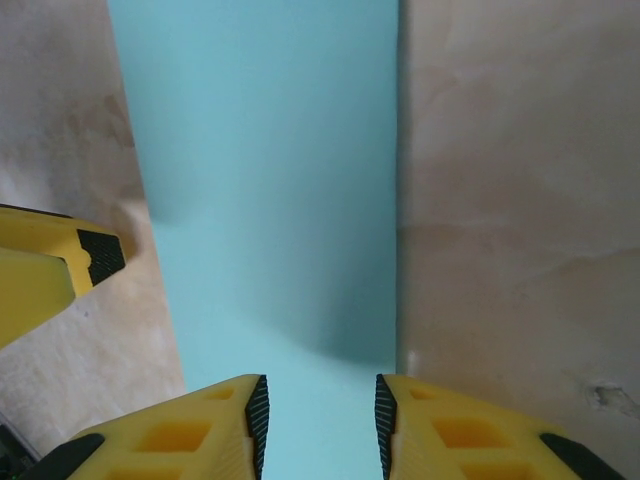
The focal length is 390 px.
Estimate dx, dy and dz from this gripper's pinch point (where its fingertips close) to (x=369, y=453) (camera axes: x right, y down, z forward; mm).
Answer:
(14, 26, 21)

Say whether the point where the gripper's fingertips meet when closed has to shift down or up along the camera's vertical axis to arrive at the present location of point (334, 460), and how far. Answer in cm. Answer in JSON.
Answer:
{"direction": "down", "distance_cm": 3.3}

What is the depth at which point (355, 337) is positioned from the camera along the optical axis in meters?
0.11

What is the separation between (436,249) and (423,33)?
0.148 ft

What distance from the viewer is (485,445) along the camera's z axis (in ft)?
0.23

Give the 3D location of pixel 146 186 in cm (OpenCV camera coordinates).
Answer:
(-6.7, -2.2, 15.1)

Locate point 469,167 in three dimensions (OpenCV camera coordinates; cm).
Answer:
(3.0, -1.6, 8.0)

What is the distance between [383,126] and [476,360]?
5.7 cm

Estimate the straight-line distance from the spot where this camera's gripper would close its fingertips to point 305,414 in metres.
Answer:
0.04

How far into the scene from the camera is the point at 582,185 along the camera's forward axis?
6.9cm

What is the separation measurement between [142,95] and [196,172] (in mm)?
37

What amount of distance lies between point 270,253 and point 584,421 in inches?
3.37

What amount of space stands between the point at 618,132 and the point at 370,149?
1.84 inches

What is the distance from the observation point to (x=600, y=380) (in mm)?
74

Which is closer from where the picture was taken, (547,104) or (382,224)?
(547,104)

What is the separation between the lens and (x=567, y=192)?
7.1 cm

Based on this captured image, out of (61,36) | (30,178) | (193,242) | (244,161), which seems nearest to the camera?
(244,161)

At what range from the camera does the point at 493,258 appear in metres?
0.08

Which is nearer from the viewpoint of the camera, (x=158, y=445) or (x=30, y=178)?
(x=158, y=445)

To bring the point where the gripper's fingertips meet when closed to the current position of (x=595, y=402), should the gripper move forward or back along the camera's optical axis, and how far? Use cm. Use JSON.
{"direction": "back", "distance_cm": 1.8}

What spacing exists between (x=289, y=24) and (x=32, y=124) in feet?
0.57

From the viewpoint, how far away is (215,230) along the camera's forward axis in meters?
0.13

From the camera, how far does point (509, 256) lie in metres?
0.08

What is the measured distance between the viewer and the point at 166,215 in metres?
0.15

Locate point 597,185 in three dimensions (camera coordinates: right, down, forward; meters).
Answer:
(0.048, -0.010, 0.068)

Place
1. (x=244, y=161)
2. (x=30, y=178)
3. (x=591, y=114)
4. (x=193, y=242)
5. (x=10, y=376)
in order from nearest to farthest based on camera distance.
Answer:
(x=591, y=114)
(x=244, y=161)
(x=193, y=242)
(x=30, y=178)
(x=10, y=376)

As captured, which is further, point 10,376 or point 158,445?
point 10,376
